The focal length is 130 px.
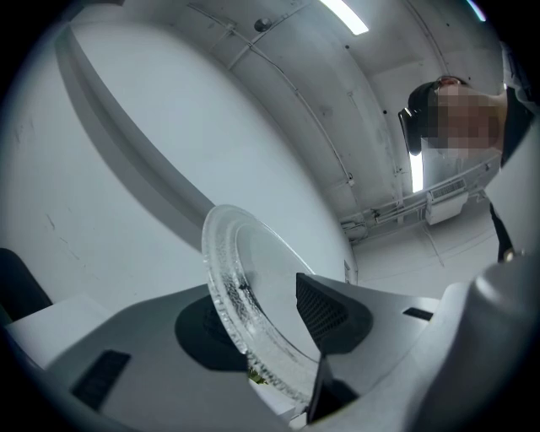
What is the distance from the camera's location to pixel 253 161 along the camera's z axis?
83.5 centimetres

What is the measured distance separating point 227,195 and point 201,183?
0.434 ft

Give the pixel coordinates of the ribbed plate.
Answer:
(254, 278)

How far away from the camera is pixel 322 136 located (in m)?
1.49

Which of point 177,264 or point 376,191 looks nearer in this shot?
point 177,264

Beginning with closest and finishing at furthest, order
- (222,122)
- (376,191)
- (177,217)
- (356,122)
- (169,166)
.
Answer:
(169,166) → (177,217) → (222,122) → (356,122) → (376,191)

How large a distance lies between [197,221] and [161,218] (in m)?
0.17

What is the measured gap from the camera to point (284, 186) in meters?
1.06

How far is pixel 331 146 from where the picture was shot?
4.777 ft

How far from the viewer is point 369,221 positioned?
226.9 cm

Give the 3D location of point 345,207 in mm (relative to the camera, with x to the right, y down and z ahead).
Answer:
(1325, -111, 2110)

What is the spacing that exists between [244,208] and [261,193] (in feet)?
0.62

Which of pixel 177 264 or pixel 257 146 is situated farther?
pixel 257 146

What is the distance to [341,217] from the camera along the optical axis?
226.5cm

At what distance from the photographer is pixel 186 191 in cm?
50.3

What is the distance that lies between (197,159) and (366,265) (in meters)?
3.17

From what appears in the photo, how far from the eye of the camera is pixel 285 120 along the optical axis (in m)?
1.48

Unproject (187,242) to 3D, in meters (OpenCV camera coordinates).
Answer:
(-0.389, 0.132, 0.518)
